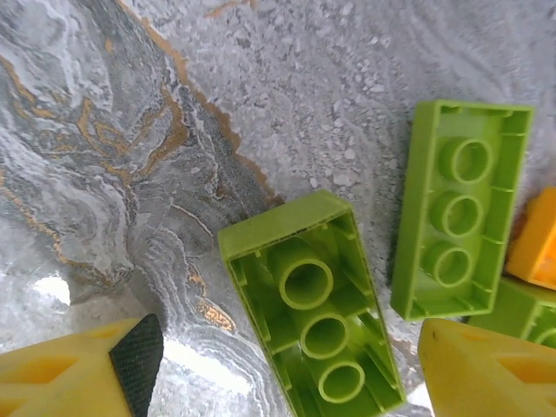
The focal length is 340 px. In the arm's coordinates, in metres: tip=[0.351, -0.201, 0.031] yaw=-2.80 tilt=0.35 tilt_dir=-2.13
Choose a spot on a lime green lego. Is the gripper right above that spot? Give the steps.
Lime green lego: at (294, 258)
Spot straight below the gripper: (287, 337)
Offset right in the picture ≈ 0.001 m
Offset up in the picture ≈ 0.025 m
Picture right, in the arm's axes = (cos(yaw), sin(yaw)) = (cos(-2.80), sin(-2.80)) = (-0.942, -0.335)
Picture up, in the arm's axes = (-sin(yaw), cos(yaw)) = (0.335, -0.942)
Move = offset right × picture right + offset up × picture up = 0.001 × (-0.942, -0.335) + 0.025 × (0.335, -0.942) = (0.007, -0.024) m
New position = tip + move = (0.351, -0.201) + (0.007, -0.024) = (0.358, -0.225) m
Distance to move = √(0.007² + (-0.024)²) = 0.025 m
Lined up (within 0.02 m)? 0.025 ≥ 0.02, so no
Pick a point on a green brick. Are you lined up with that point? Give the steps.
Green brick: at (524, 313)
Spot straight below the gripper: (287, 337)
Offset right in the picture ≈ 0.073 m
Offset up in the picture ≈ -0.001 m
Picture right, in the arm's axes = (cos(yaw), sin(yaw)) = (cos(-2.80), sin(-2.80)) = (-0.942, -0.335)
Picture up, in the arm's axes = (-sin(yaw), cos(yaw)) = (0.335, -0.942)
Move = offset right × picture right + offset up × picture up = 0.073 × (-0.942, -0.335) + (-0.001) × (0.335, -0.942) = (-0.069, -0.024) m
New position = tip + move = (0.351, -0.201) + (-0.069, -0.024) = (0.282, -0.225) m
Distance to move = √((-0.069)² + (-0.024)²) = 0.073 m
Lined up (within 0.02 m)? 0.073 ≥ 0.02, so no
